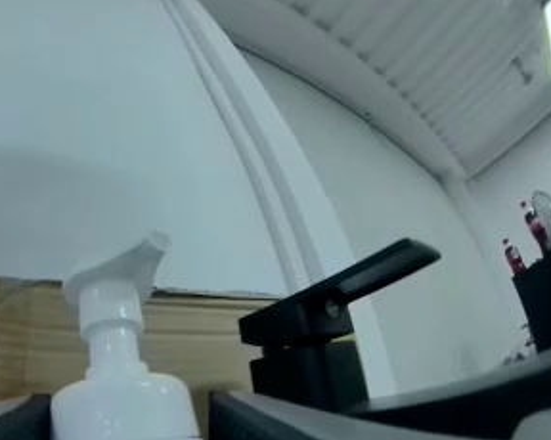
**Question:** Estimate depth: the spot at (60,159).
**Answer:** about 0.219 m

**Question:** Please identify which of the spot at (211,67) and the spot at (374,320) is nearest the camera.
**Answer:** the spot at (374,320)

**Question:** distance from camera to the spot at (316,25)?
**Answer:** about 1.955 m

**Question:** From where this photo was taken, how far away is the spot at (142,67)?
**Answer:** about 0.434 m

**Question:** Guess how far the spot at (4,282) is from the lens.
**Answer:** about 0.107 m

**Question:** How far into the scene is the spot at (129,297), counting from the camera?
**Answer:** about 0.086 m

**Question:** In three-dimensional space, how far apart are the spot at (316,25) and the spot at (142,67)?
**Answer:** about 1.926 m

